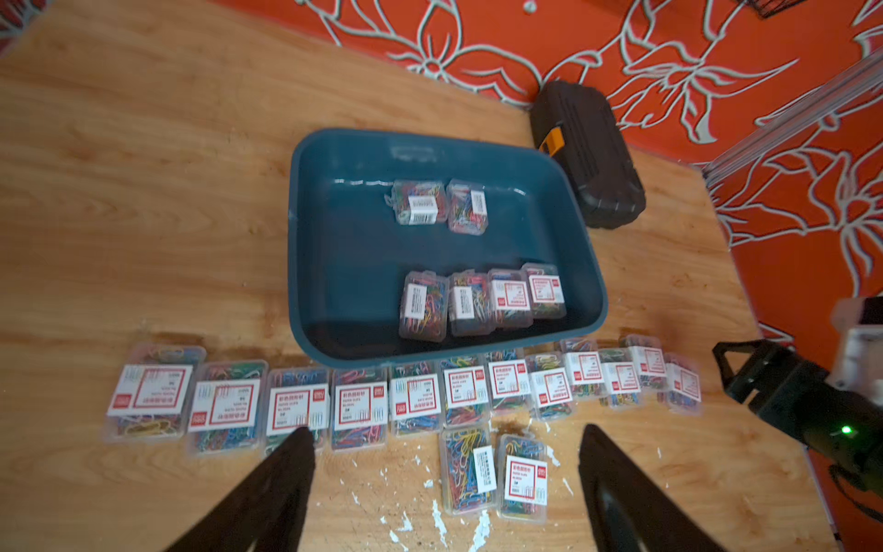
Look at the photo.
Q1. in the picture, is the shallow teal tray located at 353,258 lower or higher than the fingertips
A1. higher

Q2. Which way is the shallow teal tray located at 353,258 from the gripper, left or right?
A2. left

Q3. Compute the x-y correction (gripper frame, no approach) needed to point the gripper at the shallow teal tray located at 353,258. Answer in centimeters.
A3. left: 11.0, down: 6.9

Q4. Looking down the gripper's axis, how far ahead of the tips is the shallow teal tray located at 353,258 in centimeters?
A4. 27.0

